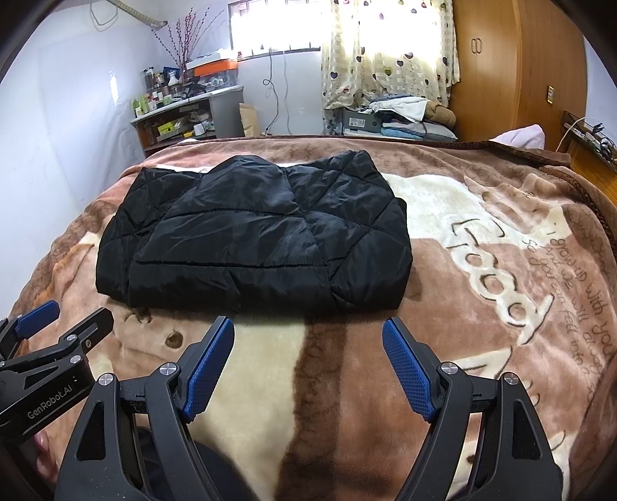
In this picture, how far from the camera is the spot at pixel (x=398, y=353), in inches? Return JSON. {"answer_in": 3.5}
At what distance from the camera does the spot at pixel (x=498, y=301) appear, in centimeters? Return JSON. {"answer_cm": 29.1}
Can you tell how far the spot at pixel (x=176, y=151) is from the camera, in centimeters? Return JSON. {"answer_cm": 81.0}
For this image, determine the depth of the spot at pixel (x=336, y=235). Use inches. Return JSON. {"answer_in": 10.5}
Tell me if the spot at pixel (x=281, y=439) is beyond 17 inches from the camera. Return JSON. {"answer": false}
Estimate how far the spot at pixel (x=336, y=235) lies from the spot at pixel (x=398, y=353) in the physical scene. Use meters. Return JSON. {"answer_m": 0.190}
